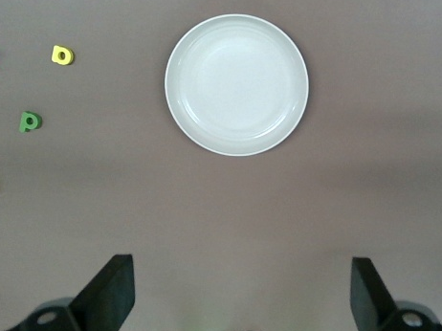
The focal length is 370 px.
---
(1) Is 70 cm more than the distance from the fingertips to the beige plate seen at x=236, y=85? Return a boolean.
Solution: True
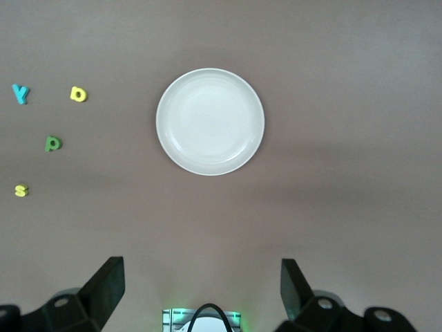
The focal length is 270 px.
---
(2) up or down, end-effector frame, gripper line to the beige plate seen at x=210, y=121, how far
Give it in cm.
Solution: up 10.6
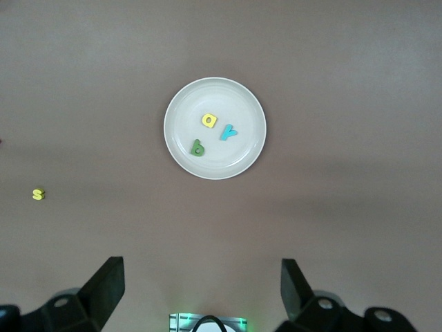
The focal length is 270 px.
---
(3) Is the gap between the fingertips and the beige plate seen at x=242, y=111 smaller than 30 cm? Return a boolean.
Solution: False
